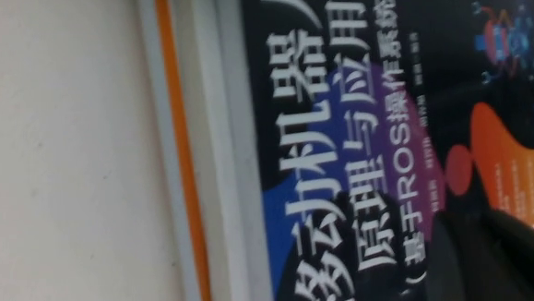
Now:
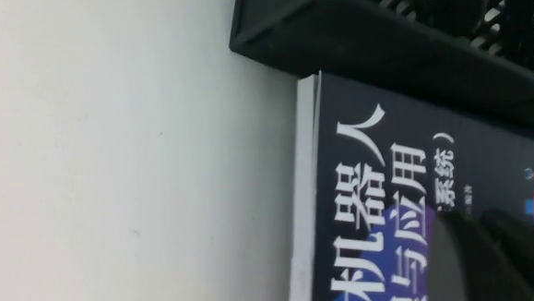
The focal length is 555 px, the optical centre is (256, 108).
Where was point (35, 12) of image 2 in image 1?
out of view
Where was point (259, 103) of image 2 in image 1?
out of view
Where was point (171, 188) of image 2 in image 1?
out of view
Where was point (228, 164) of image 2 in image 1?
[36, 80]
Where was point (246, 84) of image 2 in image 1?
out of view
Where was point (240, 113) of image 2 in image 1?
[42, 10]
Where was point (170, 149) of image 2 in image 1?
out of view
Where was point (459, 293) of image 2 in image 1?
on the gripper
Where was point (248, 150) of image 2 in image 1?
[63, 56]
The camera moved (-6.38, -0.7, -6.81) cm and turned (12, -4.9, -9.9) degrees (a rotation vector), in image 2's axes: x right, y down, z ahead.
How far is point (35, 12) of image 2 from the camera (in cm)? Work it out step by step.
In image 1: out of view, so can't triangulate
Estimated depth: about 29.6 cm
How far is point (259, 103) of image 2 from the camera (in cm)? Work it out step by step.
In image 1: out of view, so can't triangulate
Estimated depth: about 35.7 cm
